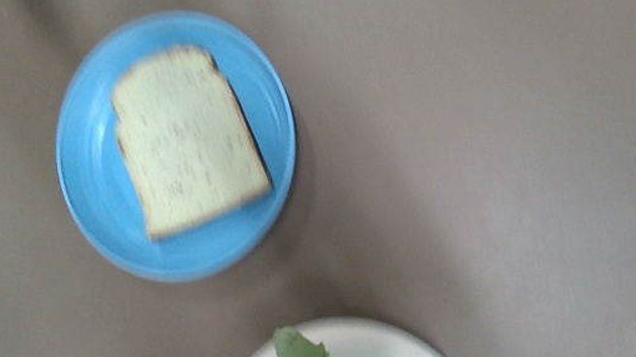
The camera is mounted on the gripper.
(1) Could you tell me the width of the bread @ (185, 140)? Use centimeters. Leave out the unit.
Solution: 10
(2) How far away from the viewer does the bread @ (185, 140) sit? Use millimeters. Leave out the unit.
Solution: 356
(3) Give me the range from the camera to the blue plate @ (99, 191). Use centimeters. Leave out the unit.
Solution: 38
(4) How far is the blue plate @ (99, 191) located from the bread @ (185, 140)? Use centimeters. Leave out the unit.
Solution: 9
